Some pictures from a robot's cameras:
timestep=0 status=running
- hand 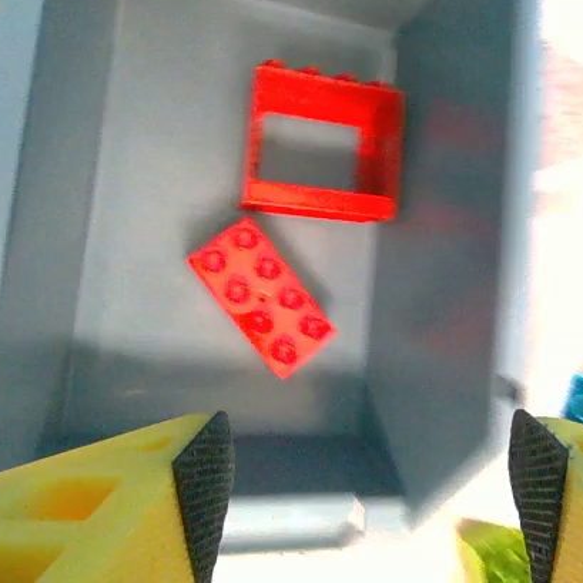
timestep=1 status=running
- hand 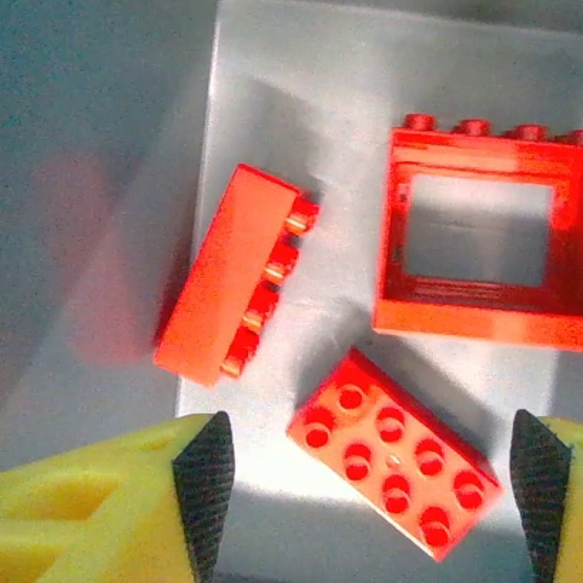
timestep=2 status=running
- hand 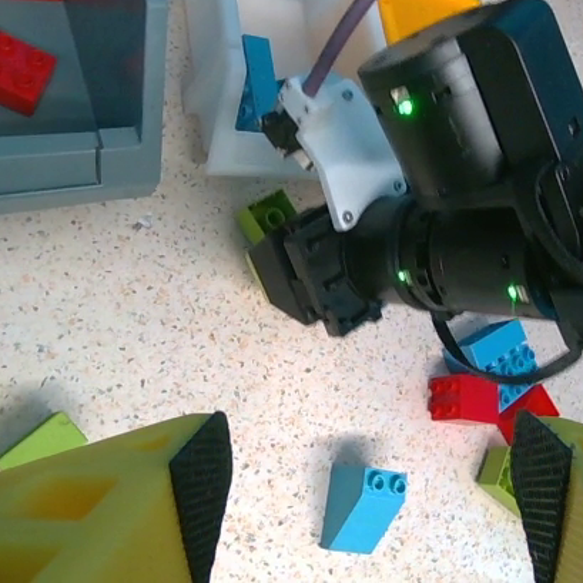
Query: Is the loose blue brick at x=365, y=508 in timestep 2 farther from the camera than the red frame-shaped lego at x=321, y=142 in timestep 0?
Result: yes
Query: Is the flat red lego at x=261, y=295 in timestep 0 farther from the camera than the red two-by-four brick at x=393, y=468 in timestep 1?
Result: yes
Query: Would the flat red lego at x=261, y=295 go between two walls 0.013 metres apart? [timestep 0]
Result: no
